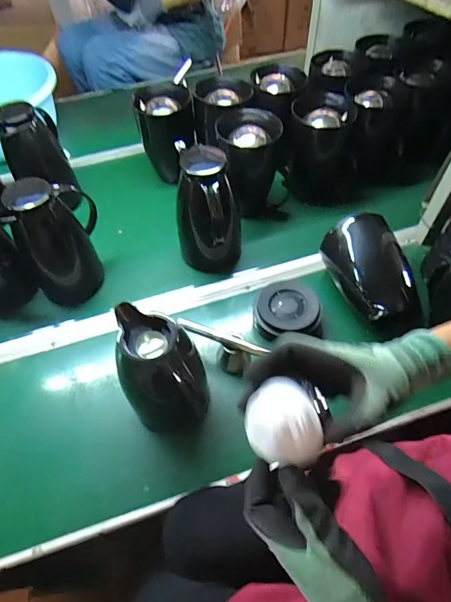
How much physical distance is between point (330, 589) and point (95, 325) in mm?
586

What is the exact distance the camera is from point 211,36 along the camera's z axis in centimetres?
140.7

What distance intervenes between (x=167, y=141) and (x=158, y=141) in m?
0.021

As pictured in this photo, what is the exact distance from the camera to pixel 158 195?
3.151 feet

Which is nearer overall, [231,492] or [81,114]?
[231,492]

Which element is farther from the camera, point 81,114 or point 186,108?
point 81,114

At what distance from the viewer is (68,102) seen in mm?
1247

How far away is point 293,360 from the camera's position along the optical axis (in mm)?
334

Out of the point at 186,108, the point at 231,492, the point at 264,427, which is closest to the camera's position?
the point at 264,427

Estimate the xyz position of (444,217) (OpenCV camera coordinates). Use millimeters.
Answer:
(447, -165, 797)

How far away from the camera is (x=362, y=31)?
43.79 inches

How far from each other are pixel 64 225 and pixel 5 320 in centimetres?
23.1

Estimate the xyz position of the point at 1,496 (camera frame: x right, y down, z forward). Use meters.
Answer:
(-0.347, 0.304, 0.550)

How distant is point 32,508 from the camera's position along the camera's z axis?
0.531 meters

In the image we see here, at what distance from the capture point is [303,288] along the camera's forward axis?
729mm

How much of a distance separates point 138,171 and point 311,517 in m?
0.924

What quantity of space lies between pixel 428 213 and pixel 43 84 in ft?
3.491

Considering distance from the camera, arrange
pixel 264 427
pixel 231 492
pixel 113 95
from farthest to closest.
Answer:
pixel 113 95
pixel 231 492
pixel 264 427

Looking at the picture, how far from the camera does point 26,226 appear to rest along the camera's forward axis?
64.7 centimetres

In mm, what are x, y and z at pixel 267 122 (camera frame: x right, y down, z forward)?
(84, -349, 800)

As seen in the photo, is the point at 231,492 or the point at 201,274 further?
the point at 201,274

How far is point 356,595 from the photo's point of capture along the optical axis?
244 mm

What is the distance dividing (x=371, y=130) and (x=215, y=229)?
43.1 centimetres
